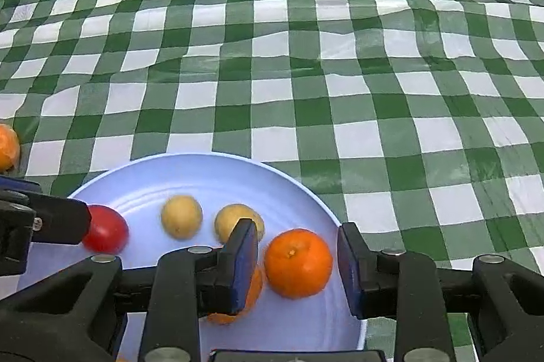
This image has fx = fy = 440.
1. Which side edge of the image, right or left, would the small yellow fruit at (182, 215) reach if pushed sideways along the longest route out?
Right
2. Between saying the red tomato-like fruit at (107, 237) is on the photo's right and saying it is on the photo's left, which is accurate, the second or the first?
The second
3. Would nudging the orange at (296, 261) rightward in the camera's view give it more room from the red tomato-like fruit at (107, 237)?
Yes
